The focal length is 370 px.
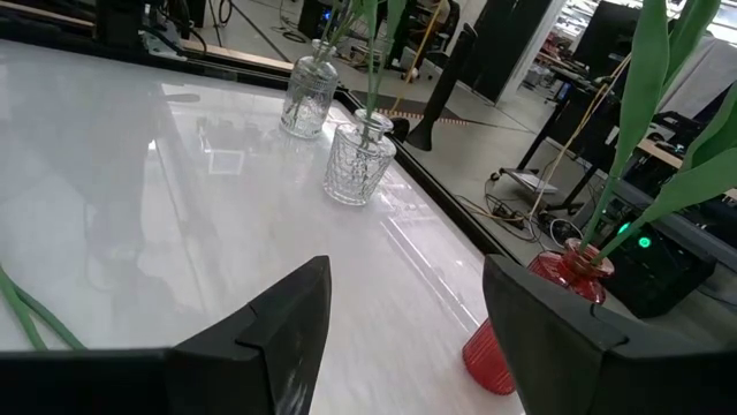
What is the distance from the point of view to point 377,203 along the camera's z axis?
0.48 m

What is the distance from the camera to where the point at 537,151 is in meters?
3.57

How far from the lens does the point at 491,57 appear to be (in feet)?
18.33

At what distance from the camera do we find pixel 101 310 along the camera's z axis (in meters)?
0.24

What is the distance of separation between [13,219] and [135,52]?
36.7cm

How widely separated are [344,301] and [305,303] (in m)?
0.25

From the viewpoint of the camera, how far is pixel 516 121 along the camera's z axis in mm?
5347

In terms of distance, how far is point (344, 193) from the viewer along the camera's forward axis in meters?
0.44

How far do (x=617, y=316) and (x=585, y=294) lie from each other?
0.678 ft

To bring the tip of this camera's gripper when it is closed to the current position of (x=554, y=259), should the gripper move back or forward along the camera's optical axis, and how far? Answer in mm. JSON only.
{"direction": "forward", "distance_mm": 153}

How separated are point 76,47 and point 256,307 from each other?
0.62m

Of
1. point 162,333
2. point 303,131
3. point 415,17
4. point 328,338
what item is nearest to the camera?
point 162,333

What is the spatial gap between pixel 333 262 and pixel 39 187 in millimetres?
249

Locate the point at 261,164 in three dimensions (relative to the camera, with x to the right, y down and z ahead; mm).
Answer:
(-137, -54, 451)

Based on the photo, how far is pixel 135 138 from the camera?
39.9 cm

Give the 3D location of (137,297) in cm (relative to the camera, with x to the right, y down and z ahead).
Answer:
(-16.3, 6.1, 25.3)

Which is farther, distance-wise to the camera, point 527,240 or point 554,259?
point 527,240

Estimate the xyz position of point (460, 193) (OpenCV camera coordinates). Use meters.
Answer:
(0.635, -0.116, 2.794)

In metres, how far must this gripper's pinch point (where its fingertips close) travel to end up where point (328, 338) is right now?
0.20

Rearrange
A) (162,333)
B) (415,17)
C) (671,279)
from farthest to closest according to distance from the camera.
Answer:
(415,17) → (671,279) → (162,333)

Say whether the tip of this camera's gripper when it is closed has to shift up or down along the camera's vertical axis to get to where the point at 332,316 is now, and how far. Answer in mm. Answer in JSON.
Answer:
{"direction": "down", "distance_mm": 69}

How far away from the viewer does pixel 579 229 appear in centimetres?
284.7

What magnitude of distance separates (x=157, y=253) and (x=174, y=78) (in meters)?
0.37

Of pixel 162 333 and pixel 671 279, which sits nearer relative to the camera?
pixel 162 333

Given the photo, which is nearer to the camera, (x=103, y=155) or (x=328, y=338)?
(x=328, y=338)

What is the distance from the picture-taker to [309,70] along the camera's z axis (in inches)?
19.95

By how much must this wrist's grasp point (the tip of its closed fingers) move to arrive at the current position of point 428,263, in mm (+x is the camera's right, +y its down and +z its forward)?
(49, 42, 304)
